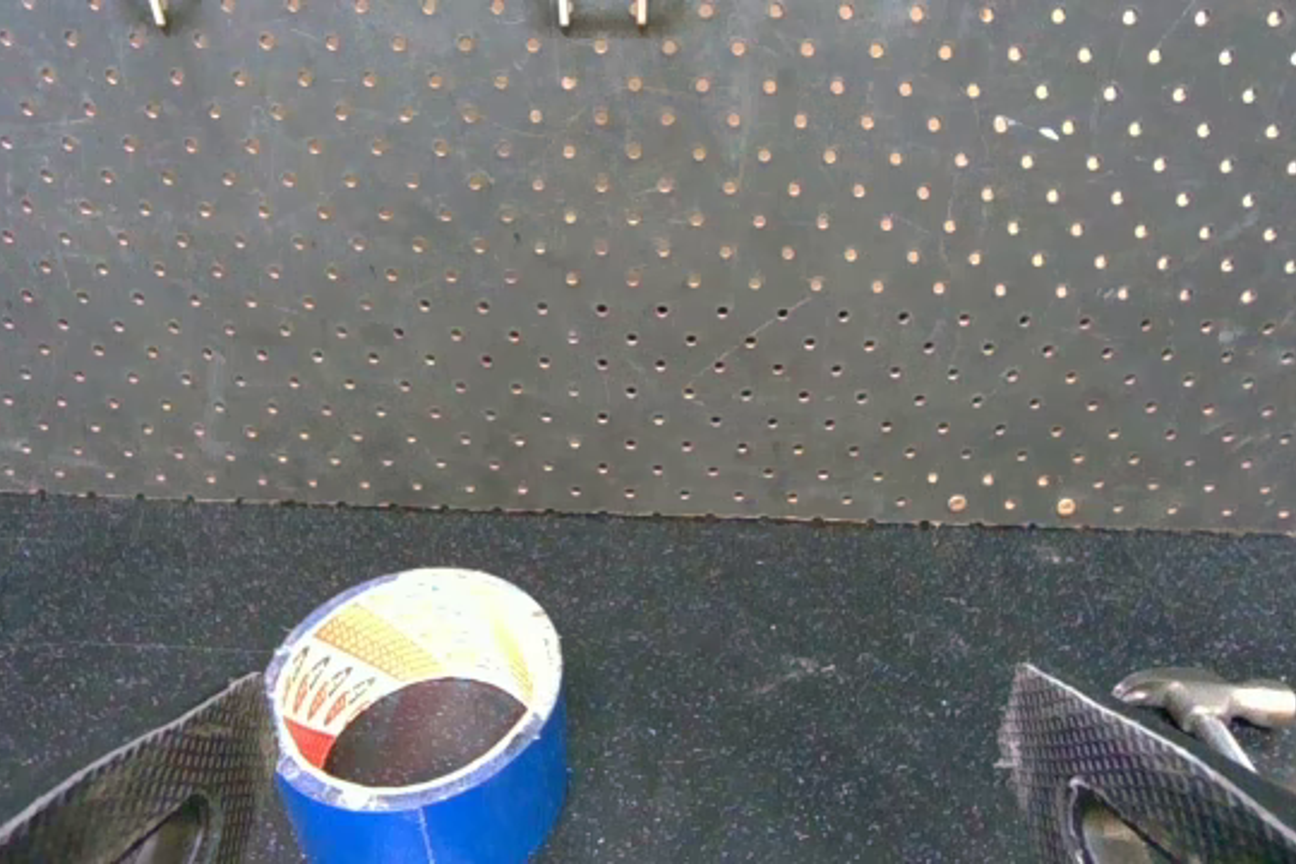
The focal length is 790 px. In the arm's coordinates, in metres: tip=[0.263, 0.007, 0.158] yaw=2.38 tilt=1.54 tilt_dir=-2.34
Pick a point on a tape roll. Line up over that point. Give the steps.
Tape roll: pixel (423, 721)
Spot straight below the gripper: below the picture
Error right in the picture: about -0.076 m
Error up in the picture: about 0.119 m
Picture right, in the arm's axes = (cos(yaw), sin(yaw)) = (cos(2.38), sin(2.38)) = (-0.724, 0.690)
Picture up, in the arm's axes = (-sin(yaw), cos(yaw)) = (-0.690, -0.724)
Move = error right * picture right + error up * picture up = -0.076 * (-0.724, 0.690) + 0.119 * (-0.690, -0.724) = (-0.027, -0.139) m
Target = tip + move = (0.263, 0.007) + (-0.027, -0.139) = (0.236, -0.132) m
Distance to move = sqrt((-0.027)^2 + (-0.139)^2) = 0.142 m
Lined up already (within 0.02 m)? 0.142 >= 0.02, so no
